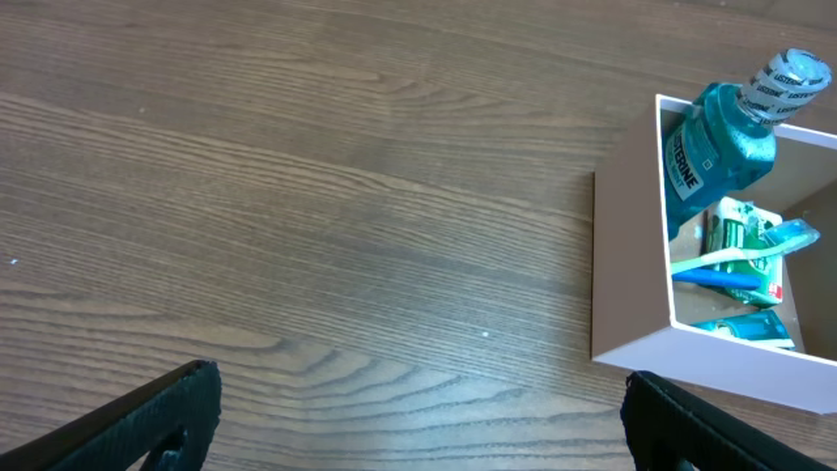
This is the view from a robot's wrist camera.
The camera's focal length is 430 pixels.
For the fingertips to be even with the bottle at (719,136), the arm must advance 8.0 inches.
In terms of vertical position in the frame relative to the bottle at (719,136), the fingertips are further down.
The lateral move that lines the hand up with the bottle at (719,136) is 7.7 inches to the right.
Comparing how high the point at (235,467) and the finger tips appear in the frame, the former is lower.
